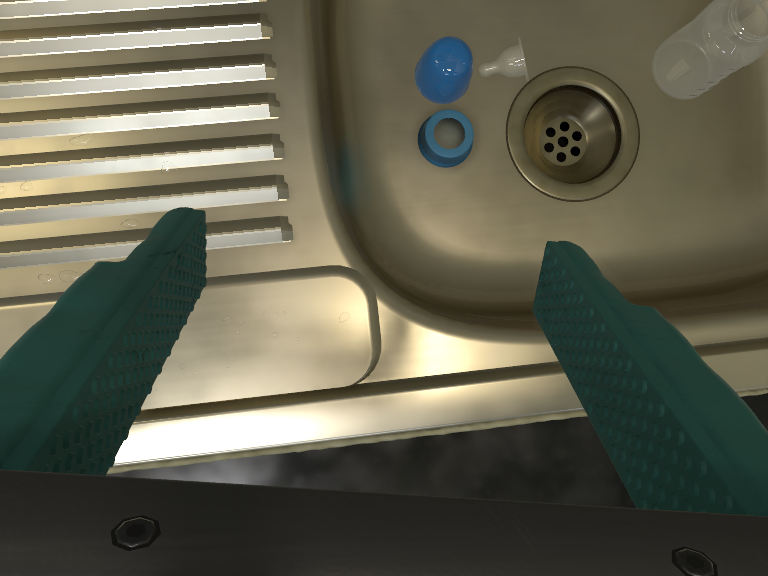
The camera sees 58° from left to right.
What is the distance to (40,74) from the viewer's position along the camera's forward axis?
1.314ft

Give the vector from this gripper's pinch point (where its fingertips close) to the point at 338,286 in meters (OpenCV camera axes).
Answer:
(-0.024, 0.007, 0.198)

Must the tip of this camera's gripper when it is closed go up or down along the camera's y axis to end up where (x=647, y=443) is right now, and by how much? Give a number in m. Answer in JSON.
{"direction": "down", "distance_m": 0.037}

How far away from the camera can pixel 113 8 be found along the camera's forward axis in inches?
16.04

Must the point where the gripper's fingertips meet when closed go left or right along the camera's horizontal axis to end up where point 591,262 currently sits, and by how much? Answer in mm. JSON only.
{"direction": "right", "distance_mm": 61}

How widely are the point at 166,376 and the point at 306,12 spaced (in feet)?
0.770

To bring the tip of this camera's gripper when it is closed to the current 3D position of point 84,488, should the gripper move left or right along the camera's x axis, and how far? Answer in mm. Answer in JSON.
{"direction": "left", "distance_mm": 30}

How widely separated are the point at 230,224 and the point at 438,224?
214 millimetres

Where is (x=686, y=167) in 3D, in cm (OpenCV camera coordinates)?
(26.0, -10.3, 58.9)

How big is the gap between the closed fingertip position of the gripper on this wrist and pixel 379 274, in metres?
0.268

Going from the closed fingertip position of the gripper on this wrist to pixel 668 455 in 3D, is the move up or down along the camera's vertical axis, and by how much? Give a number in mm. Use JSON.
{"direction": "down", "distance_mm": 38}

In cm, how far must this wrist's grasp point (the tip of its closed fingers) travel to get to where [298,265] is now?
20.7

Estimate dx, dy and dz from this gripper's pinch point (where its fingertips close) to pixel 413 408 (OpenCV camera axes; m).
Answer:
(0.020, 0.078, 0.191)

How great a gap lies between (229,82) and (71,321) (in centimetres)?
31.2

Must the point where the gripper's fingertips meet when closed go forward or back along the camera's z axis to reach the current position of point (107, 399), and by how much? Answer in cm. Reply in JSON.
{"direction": "back", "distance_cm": 8.6}

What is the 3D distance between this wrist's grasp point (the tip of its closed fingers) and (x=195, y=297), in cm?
5.4

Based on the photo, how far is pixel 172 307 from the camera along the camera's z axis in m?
0.165

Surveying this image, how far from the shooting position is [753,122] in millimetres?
595

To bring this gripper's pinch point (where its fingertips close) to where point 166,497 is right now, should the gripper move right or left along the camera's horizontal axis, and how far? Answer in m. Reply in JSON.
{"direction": "left", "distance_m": 0.021}

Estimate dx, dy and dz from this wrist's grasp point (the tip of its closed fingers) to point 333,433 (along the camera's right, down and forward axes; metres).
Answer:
(-0.026, 0.092, 0.187)
